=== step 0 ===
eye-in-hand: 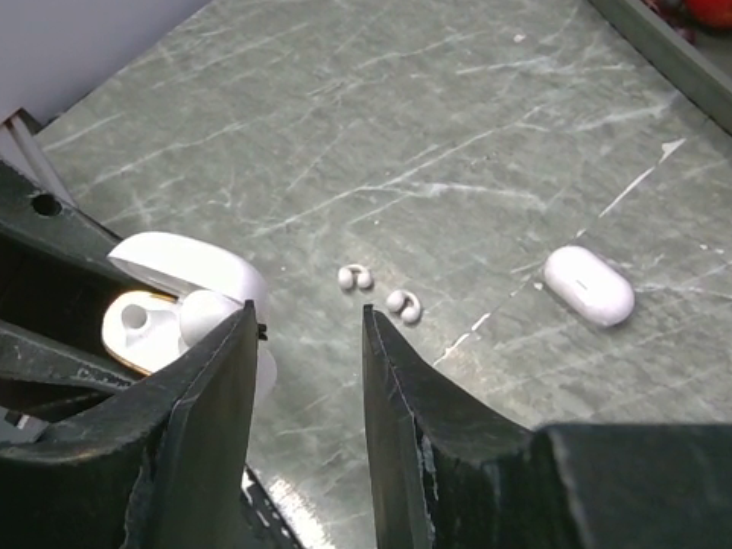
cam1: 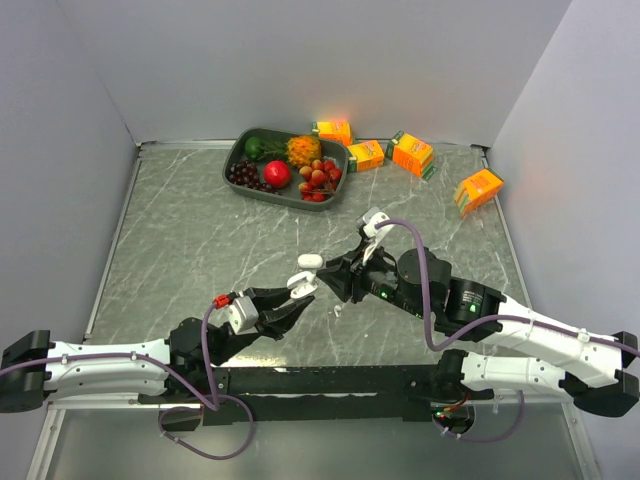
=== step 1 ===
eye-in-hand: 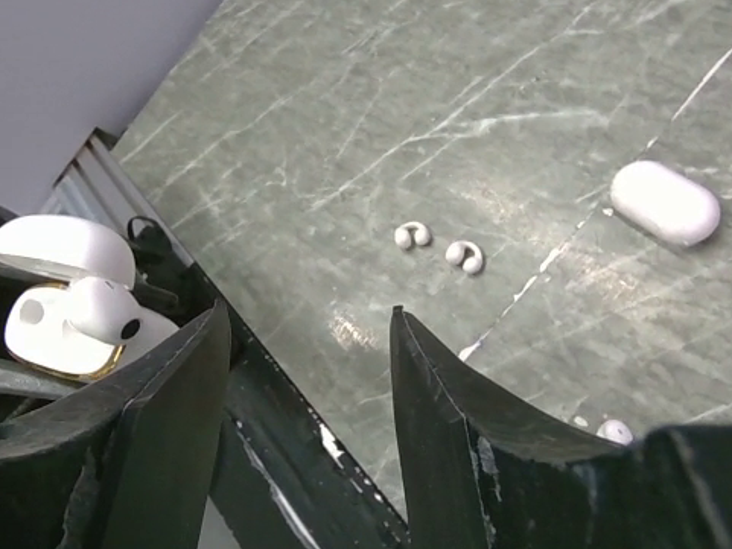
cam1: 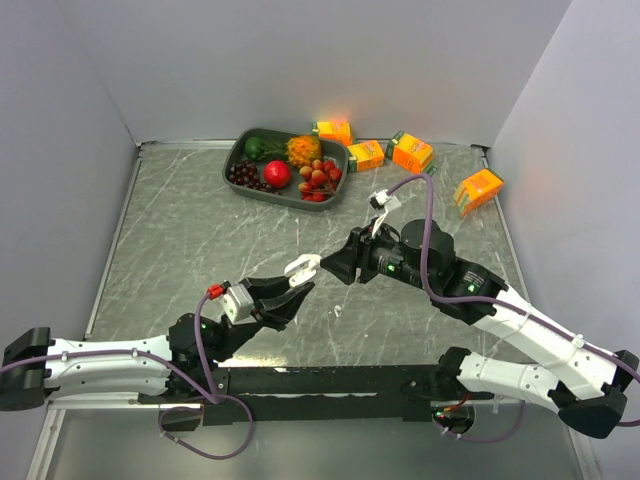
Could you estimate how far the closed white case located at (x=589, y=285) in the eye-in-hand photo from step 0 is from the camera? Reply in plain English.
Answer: By my estimate, the closed white case located at (x=589, y=285) in the eye-in-hand photo from step 0 is 42.0 centimetres from the camera.
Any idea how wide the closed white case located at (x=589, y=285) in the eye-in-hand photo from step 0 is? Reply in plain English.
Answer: A grasp on the closed white case located at (x=589, y=285) in the eye-in-hand photo from step 0 requires a jaw opening of about 4.0 centimetres.
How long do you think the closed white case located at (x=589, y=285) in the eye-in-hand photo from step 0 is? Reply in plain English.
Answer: Based on the photo, the length of the closed white case located at (x=589, y=285) in the eye-in-hand photo from step 0 is estimated at 6.8 centimetres.
